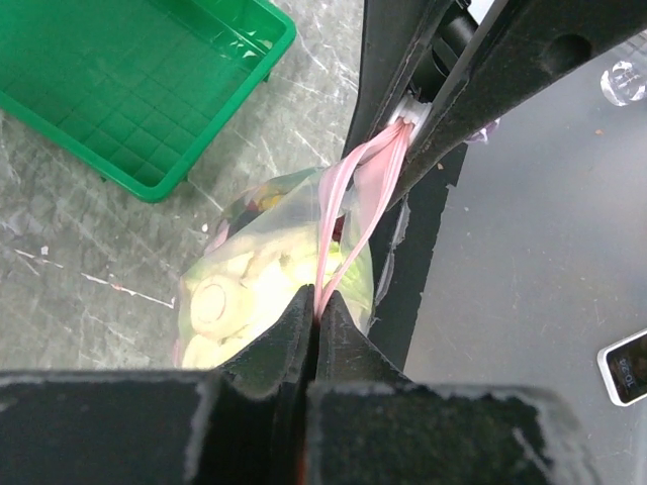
Q1. Between the spot at pixel [620, 217] and the spot at pixel [326, 40], which is nearer the lens?
A1. The spot at pixel [326, 40].

Q2. What is the true 3D distance from the spot at pixel [25, 188] to the spot at pixel [97, 304]?
A2. 0.126 m.

Q3. Figure out whether the spot at pixel [97, 304] or the spot at pixel [611, 247] is nearer the camera.
A3. The spot at pixel [97, 304].

Q4. camera distance: the spot at pixel [376, 248] less than the spot at pixel [25, 188]? Yes or no?
A4. No.

Q5. Please tell me the depth of the spot at pixel [226, 66] as seen from the camera.
A5. 0.494 m.

Q6. Based on this photo, what's the distance between the spot at pixel [620, 217] and the spot at pixel [226, 66]?
A6. 0.590 m.

